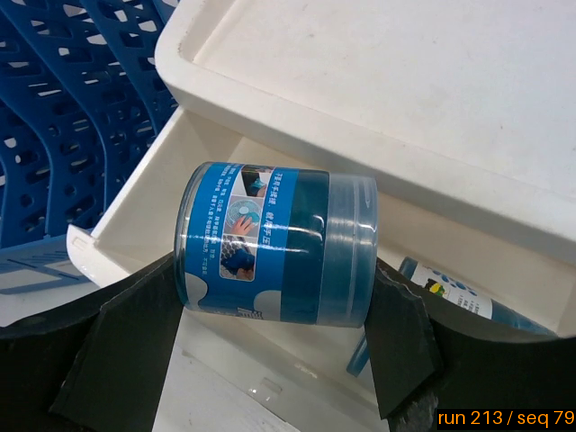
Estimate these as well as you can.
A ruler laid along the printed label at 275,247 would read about 2.2 in.
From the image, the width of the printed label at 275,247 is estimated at 1.3 in.
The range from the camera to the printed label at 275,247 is 4.5 in.
